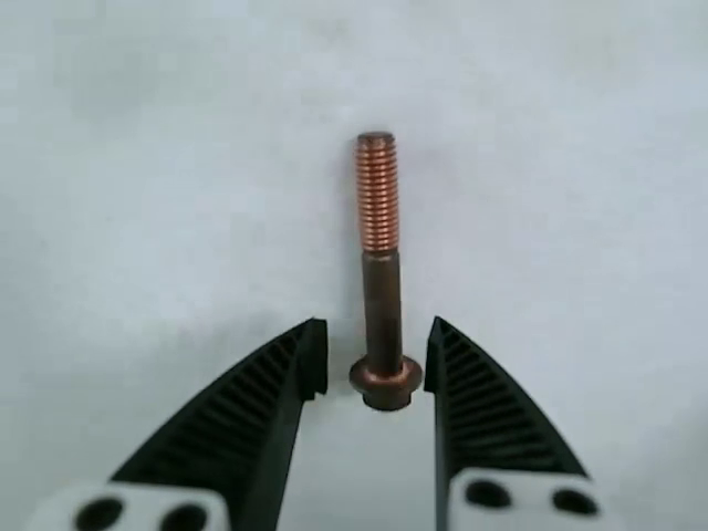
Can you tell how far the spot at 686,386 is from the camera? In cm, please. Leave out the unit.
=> 16.3
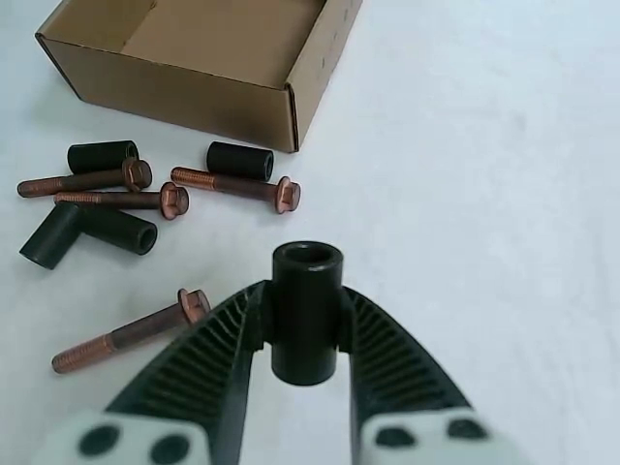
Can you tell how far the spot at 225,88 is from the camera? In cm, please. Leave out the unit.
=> 22.5
